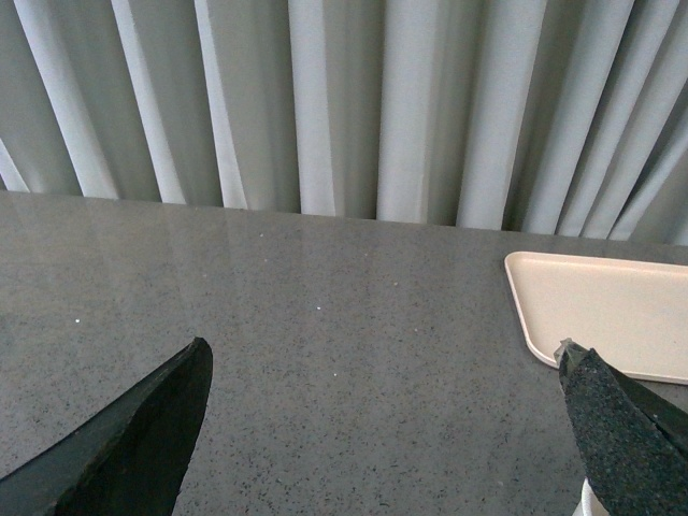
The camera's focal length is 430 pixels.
The spot at [595, 36] appears at a camera distance of 19.9 inches.
From the viewpoint of this photo, the spot at [161, 306] is 19.8 inches away.
A string stretched from the spot at [161, 306] to the spot at [187, 25] would measure 15.8 inches.
Seen from the camera, the spot at [48, 37] lies at a depth of 24.4 inches.
